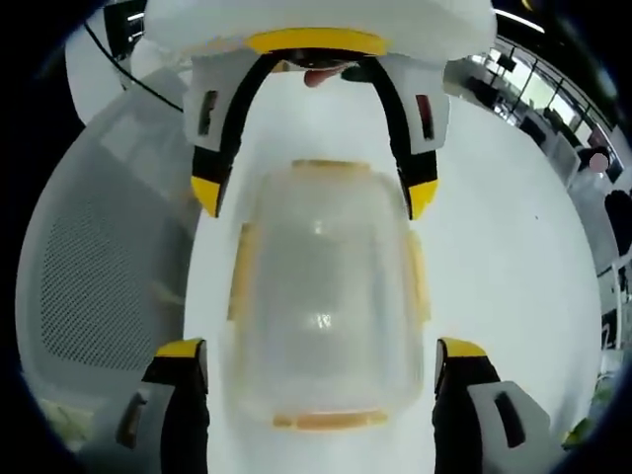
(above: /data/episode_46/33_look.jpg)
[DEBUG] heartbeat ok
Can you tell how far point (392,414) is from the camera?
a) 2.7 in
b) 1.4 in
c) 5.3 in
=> c) 5.3 in
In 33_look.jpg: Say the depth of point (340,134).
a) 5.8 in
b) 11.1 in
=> b) 11.1 in
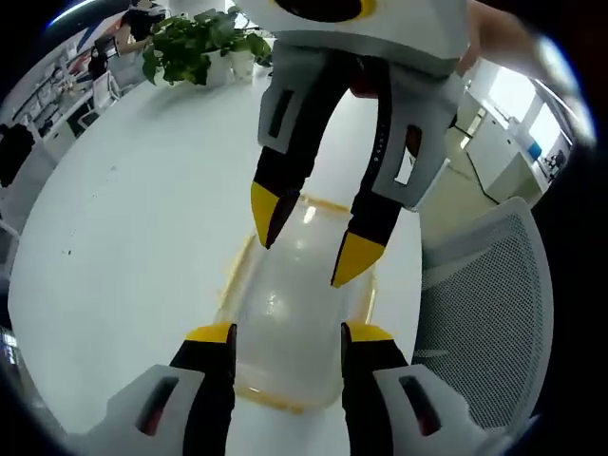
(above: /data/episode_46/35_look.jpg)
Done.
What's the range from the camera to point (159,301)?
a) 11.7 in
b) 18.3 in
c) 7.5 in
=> c) 7.5 in
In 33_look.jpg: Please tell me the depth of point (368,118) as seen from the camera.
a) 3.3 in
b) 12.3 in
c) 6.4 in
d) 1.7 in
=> b) 12.3 in
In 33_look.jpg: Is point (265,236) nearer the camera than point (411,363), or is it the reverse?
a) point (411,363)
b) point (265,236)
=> a) point (411,363)
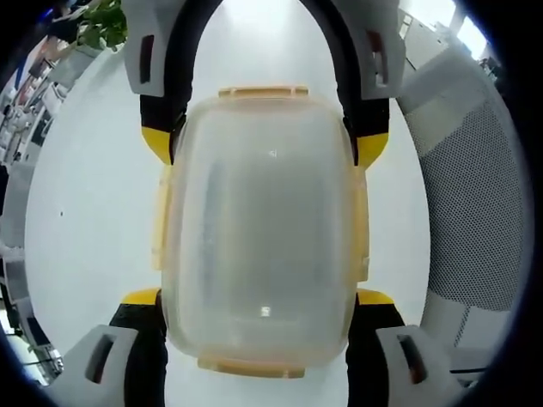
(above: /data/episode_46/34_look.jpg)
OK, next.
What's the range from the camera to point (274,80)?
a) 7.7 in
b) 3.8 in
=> a) 7.7 in
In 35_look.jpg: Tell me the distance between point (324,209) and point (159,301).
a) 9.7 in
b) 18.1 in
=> a) 9.7 in
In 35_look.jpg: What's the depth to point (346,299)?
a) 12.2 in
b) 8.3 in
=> b) 8.3 in
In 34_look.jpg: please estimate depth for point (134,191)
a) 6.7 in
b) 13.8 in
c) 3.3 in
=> a) 6.7 in
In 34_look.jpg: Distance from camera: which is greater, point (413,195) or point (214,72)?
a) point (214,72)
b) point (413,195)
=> a) point (214,72)
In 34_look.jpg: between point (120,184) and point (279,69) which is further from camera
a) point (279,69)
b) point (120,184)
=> a) point (279,69)
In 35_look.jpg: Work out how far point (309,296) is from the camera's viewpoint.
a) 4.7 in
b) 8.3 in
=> b) 8.3 in
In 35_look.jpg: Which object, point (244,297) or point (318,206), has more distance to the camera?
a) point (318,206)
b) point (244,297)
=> a) point (318,206)
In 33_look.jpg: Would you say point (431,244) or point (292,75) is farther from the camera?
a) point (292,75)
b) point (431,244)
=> a) point (292,75)
